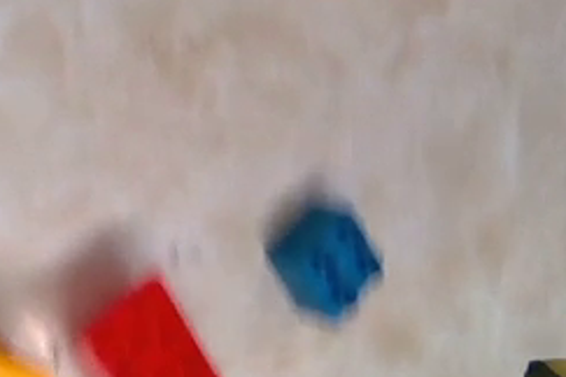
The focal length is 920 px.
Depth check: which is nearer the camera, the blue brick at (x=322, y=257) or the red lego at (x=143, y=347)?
The red lego.
